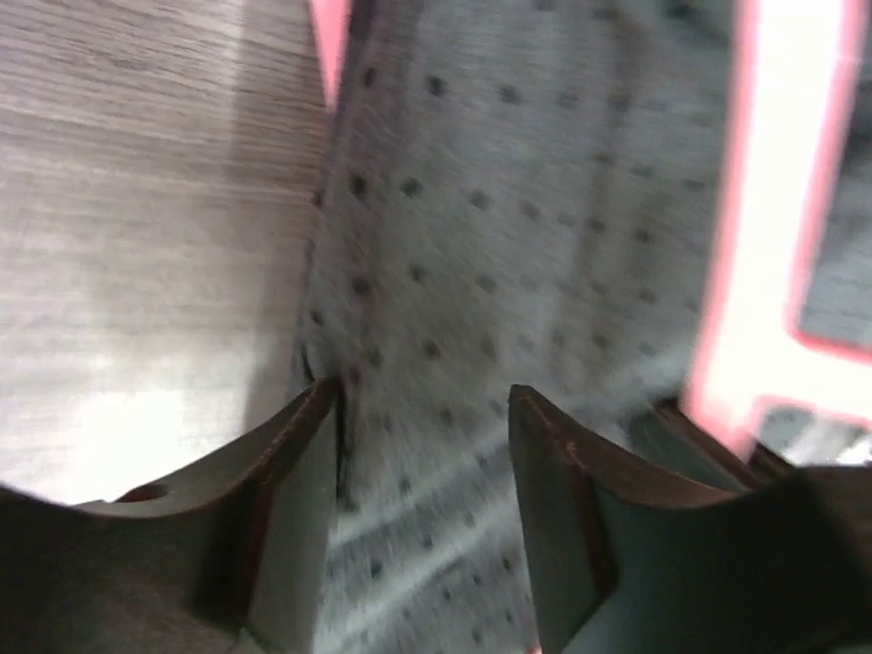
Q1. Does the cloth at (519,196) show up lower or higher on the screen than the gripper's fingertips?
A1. higher

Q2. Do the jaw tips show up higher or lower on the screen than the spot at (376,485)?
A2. higher

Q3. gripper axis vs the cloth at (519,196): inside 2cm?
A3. no

